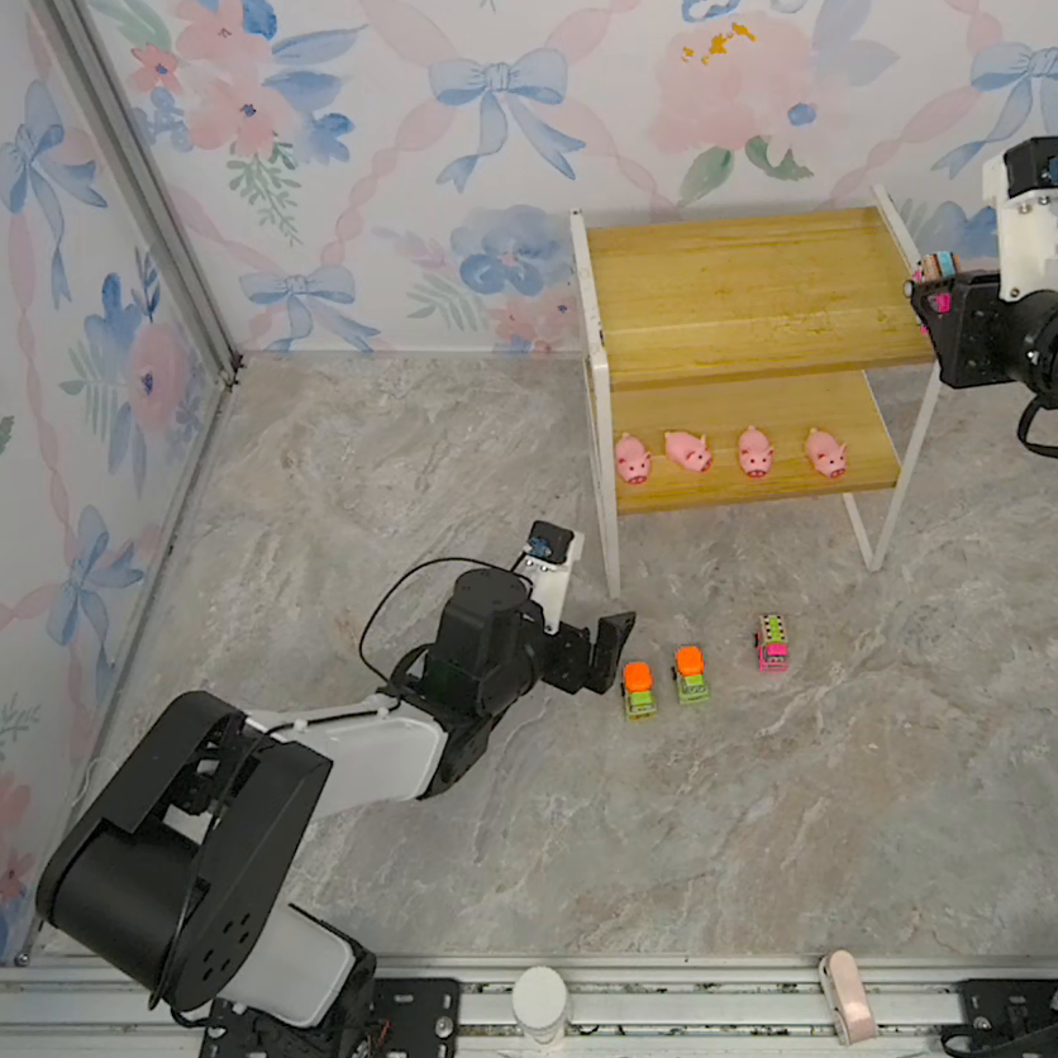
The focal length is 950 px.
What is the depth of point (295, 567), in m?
1.034
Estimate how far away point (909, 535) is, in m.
1.059
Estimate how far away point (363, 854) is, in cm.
84.7
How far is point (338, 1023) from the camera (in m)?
0.659
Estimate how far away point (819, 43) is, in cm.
94.4
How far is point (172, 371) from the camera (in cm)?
115.2
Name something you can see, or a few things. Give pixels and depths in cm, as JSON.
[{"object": "pink green toy truck", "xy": [775, 656], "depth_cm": 94.4}, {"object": "pink toy pig", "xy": [825, 453], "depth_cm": 89.7}, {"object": "white round cap", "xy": [541, 996], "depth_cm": 70.6}, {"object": "pink eraser block", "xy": [843, 970], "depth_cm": 75.6}]
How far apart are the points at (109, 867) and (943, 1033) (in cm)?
65.2
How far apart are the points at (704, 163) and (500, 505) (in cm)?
44.7
